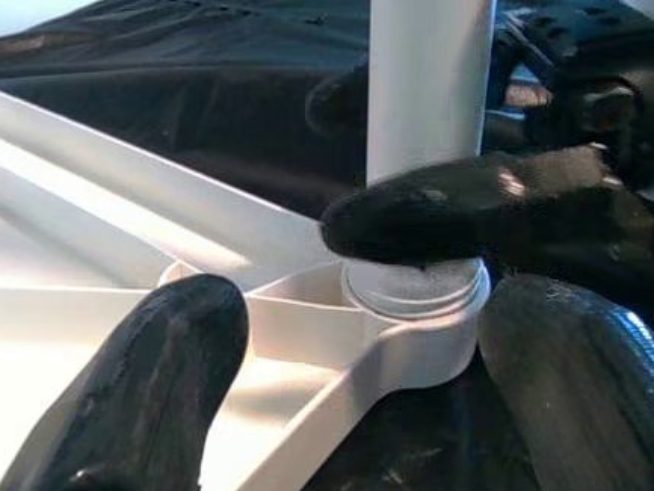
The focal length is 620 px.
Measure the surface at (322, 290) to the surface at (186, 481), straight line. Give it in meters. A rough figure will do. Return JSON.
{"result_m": 0.17}
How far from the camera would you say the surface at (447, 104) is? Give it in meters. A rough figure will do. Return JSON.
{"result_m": 0.19}
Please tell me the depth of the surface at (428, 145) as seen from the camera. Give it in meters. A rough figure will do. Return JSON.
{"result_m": 0.20}
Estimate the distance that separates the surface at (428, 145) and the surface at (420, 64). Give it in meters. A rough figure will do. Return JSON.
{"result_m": 0.03}
